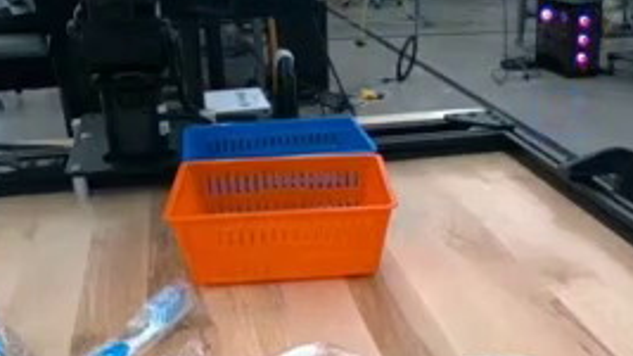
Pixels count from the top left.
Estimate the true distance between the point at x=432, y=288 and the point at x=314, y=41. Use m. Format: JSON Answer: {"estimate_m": 0.932}
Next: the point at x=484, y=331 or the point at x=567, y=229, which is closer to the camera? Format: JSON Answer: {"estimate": "point at x=484, y=331"}
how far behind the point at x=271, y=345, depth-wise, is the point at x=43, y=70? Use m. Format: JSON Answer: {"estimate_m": 0.712}
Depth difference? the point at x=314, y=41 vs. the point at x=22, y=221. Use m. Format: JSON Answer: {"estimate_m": 0.722}
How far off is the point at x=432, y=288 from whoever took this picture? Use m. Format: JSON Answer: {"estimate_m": 0.519}
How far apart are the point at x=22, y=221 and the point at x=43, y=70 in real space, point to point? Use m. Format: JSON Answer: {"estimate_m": 0.555}
